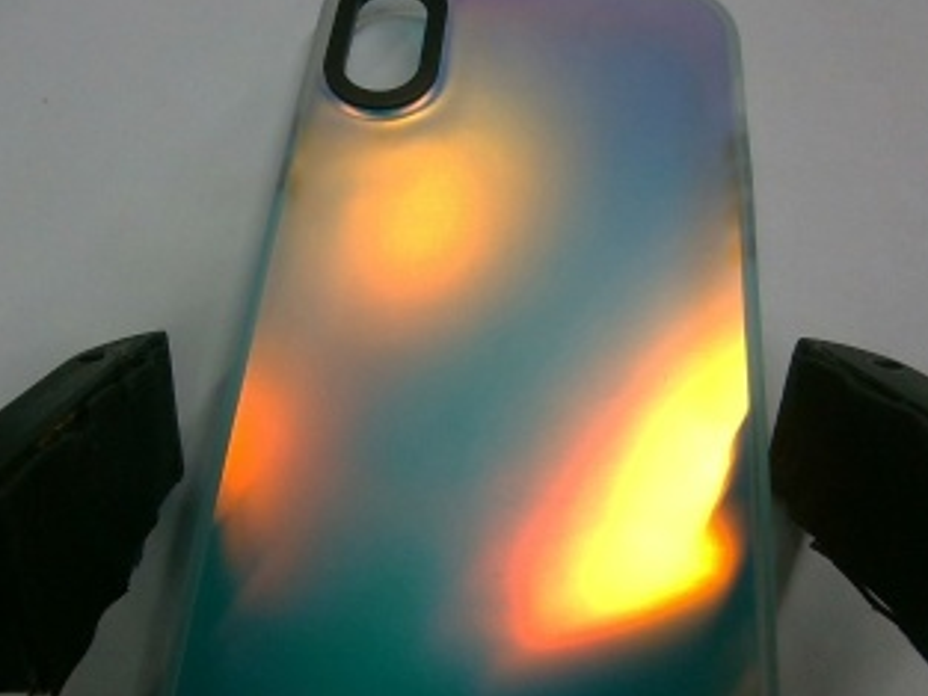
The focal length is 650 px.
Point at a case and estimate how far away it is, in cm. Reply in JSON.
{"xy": [499, 401], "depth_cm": 9.0}
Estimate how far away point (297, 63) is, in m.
0.124
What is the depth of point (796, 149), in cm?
11.9
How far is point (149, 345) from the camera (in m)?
0.082
